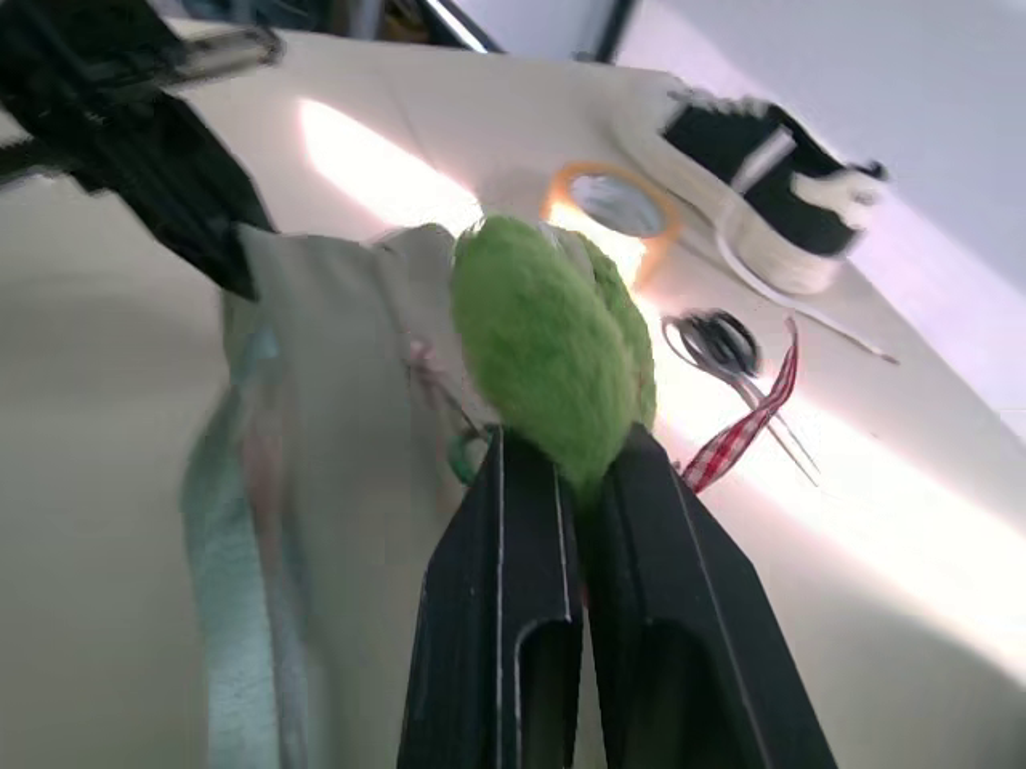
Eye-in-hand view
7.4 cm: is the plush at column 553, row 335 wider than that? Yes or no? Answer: No
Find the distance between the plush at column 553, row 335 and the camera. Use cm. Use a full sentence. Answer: The camera is separated from the plush at column 553, row 335 by 7.4 cm.
